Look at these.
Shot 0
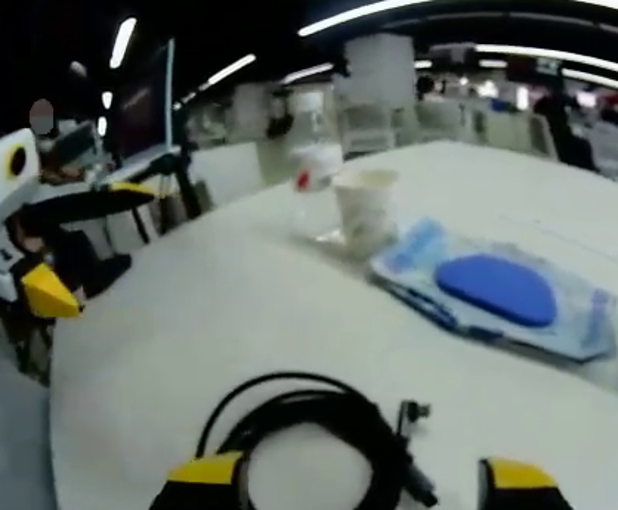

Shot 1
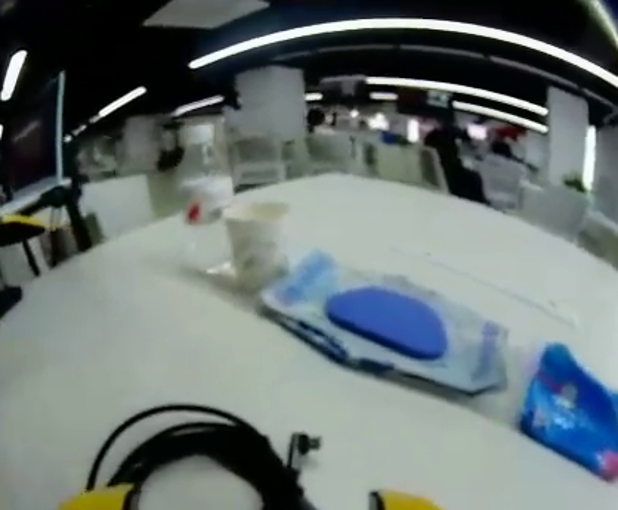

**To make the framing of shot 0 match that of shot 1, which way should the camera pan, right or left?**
right

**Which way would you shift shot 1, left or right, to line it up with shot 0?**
right

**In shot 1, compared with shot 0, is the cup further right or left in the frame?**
left

